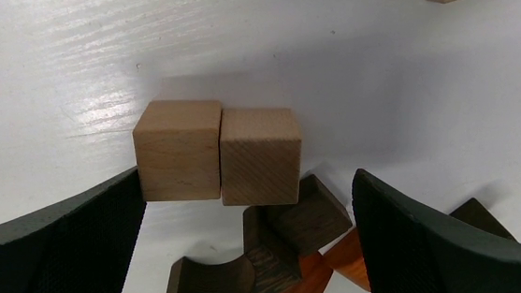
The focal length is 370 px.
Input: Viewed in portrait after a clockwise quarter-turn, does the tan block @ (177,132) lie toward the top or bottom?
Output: Top
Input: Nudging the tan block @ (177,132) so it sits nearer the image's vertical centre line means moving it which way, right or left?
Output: Right
